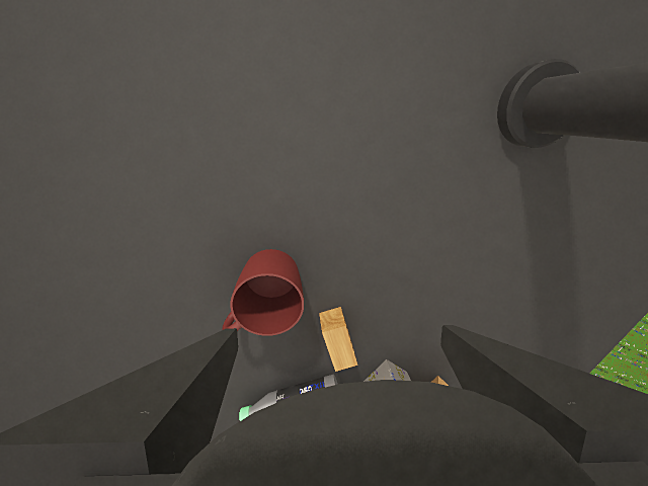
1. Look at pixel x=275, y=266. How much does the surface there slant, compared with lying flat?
88°
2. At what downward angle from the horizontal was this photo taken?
67°
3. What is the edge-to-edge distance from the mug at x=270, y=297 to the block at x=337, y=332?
51 mm
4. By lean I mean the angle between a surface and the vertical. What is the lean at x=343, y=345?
90°
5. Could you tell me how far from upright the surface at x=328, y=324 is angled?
1°
